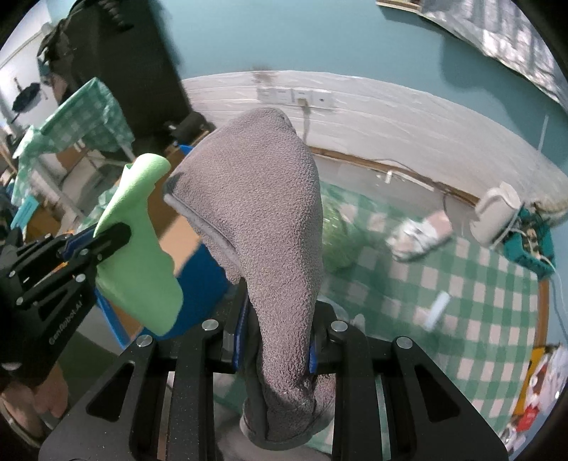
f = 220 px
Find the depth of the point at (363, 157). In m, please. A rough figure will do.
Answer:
About 0.89m.
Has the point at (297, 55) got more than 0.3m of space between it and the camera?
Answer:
yes
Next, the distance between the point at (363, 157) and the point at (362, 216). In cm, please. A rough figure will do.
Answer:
Roughly 66cm in a straight line.
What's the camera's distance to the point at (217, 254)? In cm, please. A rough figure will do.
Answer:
About 13cm.
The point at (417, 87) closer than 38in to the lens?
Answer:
yes
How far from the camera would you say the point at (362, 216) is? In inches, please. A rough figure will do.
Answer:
It's about 14in away.
